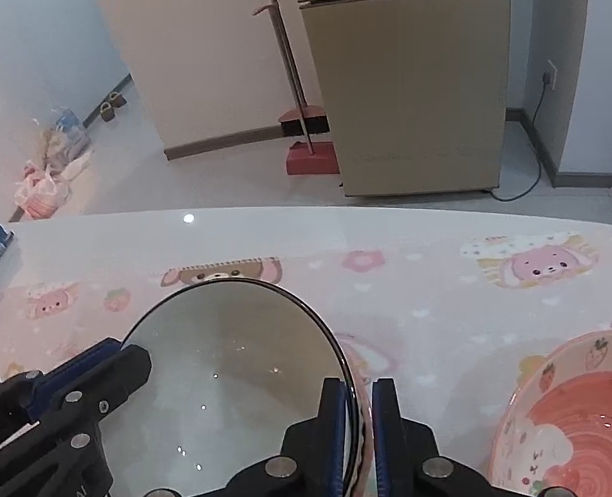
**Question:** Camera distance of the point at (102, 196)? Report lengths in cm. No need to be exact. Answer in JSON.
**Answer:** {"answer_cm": 189}

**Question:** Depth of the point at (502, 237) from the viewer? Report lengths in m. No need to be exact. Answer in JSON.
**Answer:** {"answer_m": 0.24}

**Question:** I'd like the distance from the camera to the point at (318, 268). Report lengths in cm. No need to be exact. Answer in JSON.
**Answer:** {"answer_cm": 26}

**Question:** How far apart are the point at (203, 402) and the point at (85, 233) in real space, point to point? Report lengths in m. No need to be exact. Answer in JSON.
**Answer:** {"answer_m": 0.29}

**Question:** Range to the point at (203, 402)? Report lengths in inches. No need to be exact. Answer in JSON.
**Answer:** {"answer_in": 7}

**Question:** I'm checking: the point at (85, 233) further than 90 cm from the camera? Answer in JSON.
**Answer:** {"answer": false}

